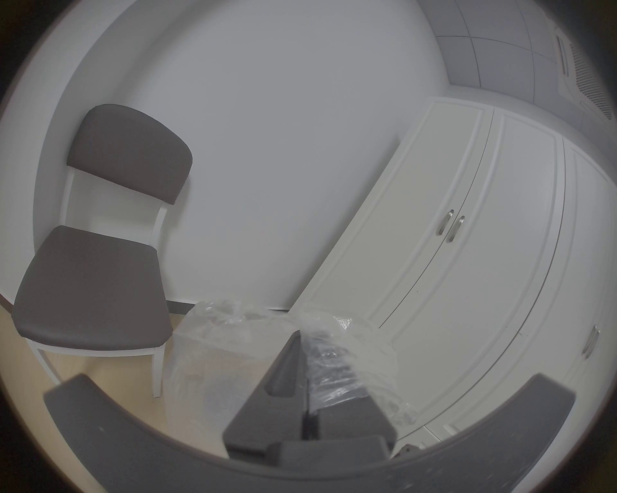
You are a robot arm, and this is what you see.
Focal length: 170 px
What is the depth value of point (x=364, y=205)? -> Around 0.750 m.
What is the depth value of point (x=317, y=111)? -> Around 0.604 m.
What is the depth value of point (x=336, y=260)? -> Around 0.773 m.
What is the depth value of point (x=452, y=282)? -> Around 0.437 m.
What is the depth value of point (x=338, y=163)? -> Around 0.817 m.
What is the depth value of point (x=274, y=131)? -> Around 0.570 m.
